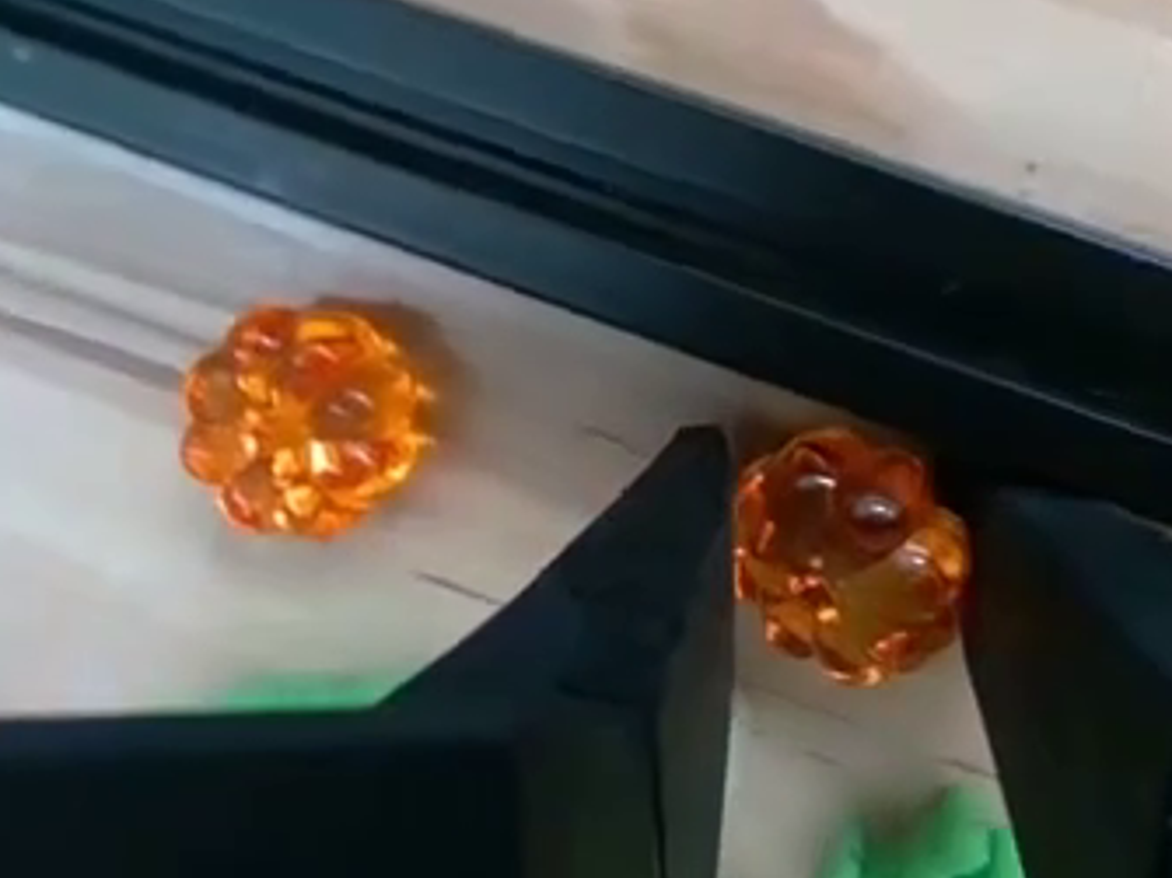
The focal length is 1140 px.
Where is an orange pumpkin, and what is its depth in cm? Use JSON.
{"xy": [851, 550], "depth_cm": 9.9}
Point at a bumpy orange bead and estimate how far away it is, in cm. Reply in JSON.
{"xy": [313, 414], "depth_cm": 10.9}
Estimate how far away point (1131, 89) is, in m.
0.092
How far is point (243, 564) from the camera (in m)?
0.117
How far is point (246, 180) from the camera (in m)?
0.108
